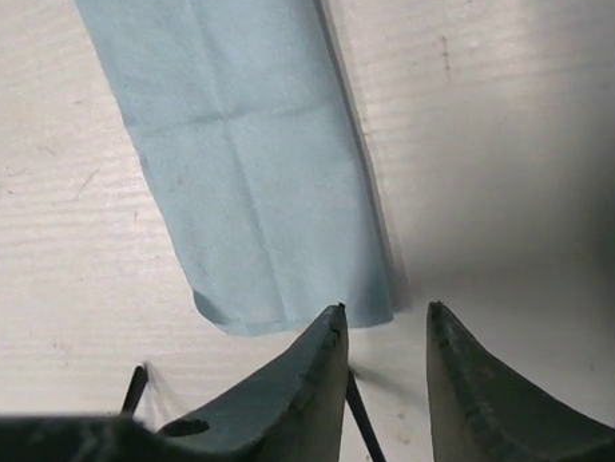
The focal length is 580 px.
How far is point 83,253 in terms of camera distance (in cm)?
20.8

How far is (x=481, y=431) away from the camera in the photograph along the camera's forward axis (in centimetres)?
6.7

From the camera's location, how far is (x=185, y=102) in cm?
17.1

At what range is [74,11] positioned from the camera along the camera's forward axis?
17.7 centimetres

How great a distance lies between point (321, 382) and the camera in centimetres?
9.4

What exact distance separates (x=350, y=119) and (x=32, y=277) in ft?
0.452

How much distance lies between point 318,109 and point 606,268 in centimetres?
8.5

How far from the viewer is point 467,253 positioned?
15.1 cm

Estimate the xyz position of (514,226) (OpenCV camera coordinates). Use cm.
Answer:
(5.3, -0.1, 14.3)

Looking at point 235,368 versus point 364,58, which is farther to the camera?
point 235,368

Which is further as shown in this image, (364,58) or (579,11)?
(364,58)

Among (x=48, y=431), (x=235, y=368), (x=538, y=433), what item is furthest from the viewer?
(x=235, y=368)

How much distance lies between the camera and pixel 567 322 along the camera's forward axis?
14.5 centimetres

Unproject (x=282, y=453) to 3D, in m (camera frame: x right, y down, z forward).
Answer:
(-0.003, 0.024, 0.064)

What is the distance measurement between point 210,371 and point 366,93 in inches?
4.35

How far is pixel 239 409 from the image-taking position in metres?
0.081

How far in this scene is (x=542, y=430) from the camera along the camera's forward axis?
0.216ft

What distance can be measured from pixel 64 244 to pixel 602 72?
17.7cm

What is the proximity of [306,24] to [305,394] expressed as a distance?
0.098 meters

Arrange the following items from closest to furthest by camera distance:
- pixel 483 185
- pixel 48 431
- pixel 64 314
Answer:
1. pixel 48 431
2. pixel 483 185
3. pixel 64 314

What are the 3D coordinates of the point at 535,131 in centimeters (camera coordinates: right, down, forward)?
(5.5, -2.4, 13.4)

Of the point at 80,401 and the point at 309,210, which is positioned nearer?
the point at 309,210

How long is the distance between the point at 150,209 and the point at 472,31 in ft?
0.368
